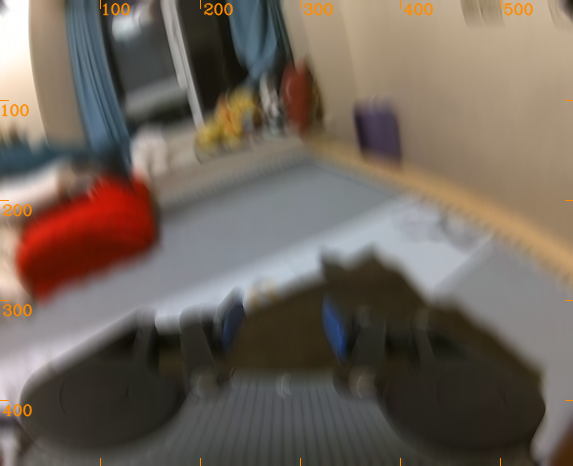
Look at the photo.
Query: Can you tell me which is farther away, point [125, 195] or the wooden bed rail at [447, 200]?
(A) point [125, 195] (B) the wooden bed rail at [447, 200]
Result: (A) point [125, 195]
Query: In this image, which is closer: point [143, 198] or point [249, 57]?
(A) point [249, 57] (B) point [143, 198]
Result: (B) point [143, 198]
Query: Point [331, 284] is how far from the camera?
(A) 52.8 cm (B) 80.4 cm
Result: (A) 52.8 cm
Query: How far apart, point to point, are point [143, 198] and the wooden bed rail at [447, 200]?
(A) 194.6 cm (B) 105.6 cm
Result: (B) 105.6 cm
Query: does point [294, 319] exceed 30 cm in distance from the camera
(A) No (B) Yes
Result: (B) Yes
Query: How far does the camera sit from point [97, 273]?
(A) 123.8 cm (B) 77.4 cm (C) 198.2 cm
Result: (B) 77.4 cm
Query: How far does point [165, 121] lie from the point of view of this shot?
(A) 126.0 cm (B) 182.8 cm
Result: (B) 182.8 cm
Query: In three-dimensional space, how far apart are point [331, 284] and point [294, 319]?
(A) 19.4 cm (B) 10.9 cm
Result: (B) 10.9 cm
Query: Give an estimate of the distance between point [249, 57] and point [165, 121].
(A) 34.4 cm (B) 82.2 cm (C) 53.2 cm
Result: (B) 82.2 cm
